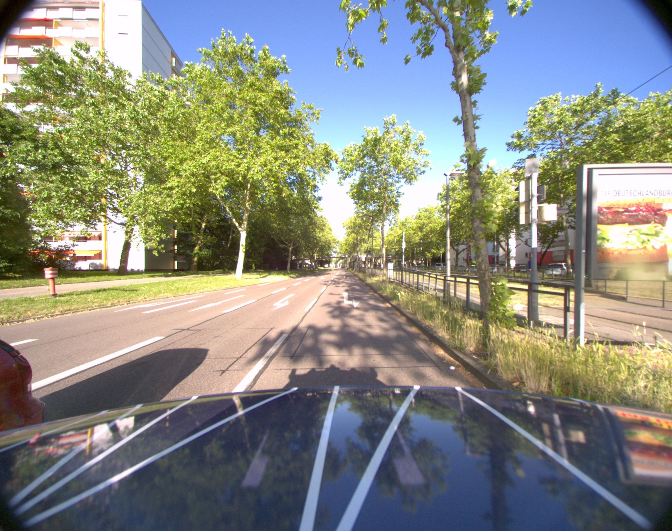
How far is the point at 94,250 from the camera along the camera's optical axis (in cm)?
3399

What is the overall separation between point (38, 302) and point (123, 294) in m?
2.84

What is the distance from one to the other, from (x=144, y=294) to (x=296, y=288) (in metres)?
9.24

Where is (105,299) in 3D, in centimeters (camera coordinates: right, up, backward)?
(-1061, -142, -1079)

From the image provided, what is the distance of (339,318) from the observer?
7.61 m

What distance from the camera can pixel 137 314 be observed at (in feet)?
29.8

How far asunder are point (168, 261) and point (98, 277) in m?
24.7

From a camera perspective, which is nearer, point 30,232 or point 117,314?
point 117,314

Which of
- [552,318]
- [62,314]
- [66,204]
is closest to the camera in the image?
[552,318]

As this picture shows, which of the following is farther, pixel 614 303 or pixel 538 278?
pixel 538 278

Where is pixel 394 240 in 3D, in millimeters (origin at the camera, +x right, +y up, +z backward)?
(15632, 7314, -63868)

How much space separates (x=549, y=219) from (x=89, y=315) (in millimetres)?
14951

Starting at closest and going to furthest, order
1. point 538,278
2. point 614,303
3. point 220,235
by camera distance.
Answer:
point 614,303 < point 538,278 < point 220,235

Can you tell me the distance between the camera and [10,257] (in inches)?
539

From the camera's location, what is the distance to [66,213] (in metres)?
13.8

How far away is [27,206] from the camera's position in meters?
15.3

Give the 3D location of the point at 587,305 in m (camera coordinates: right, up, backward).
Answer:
(3.42, -0.51, -3.22)

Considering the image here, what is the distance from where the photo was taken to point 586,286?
10.6 ft

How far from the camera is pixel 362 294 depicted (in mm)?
13239

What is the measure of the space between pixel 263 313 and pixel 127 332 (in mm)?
3848

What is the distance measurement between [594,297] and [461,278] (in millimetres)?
22504

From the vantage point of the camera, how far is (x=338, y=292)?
14.6m

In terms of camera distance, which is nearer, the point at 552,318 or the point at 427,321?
the point at 427,321
